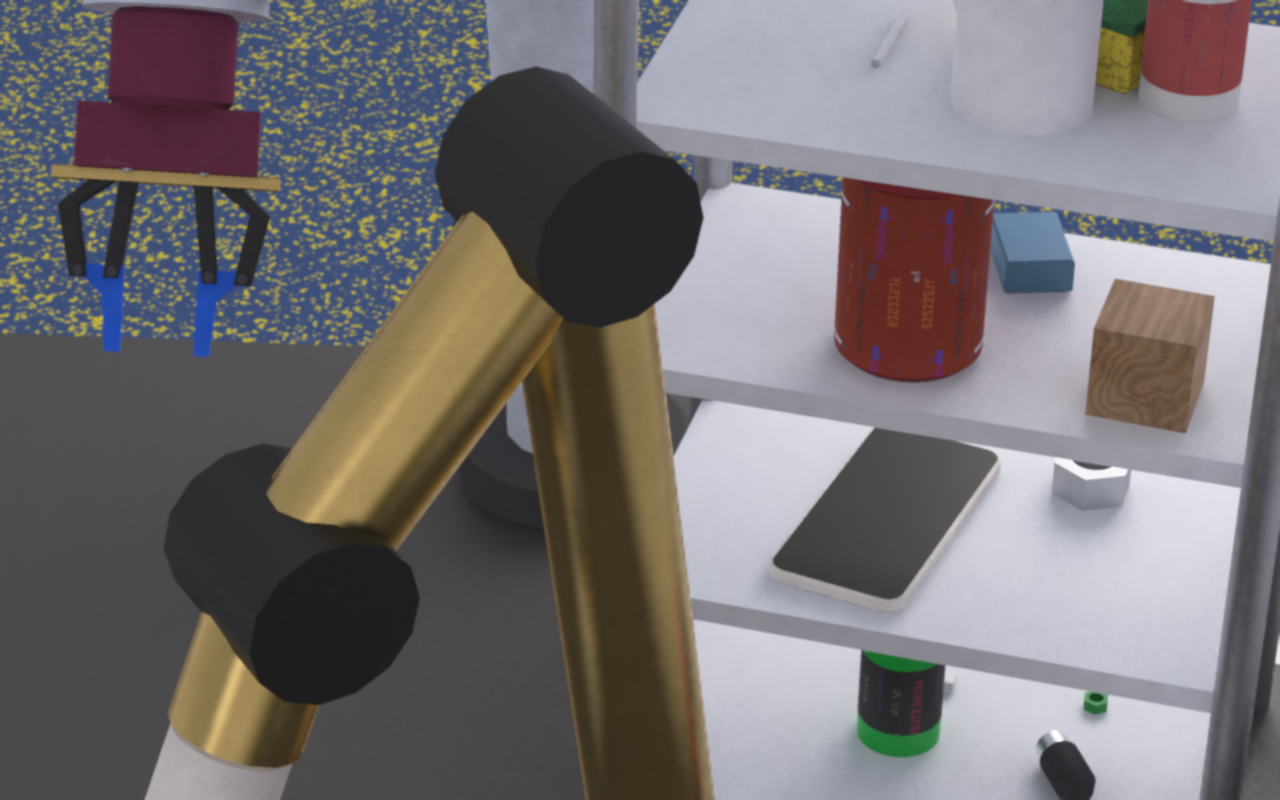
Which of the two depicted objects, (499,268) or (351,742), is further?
(351,742)

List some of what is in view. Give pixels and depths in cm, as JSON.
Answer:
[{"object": "plug", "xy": [1065, 767], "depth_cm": 179.7}, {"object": "block", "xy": [1031, 253], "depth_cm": 172.1}]

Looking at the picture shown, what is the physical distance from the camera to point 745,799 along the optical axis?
5.920ft

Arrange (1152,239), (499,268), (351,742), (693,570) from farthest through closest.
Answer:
1. (1152,239)
2. (351,742)
3. (693,570)
4. (499,268)

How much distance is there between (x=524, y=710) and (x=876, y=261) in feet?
1.32

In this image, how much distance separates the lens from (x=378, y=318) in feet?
12.73

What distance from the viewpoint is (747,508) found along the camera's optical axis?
5.895 feet

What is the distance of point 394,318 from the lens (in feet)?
4.12

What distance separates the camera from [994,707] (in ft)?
6.15

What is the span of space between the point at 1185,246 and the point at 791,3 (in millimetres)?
2420

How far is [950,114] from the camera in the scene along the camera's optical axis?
1.60 meters

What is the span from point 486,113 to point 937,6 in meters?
0.50

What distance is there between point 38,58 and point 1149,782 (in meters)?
2.88

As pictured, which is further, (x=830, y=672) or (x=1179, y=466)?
(x=830, y=672)

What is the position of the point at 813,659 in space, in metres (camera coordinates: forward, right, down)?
(1.909, 0.098, 0.147)

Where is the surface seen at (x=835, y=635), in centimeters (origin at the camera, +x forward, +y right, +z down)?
(171.5, 10.0, 12.0)

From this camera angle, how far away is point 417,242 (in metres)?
4.03

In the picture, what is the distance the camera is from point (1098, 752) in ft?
6.04
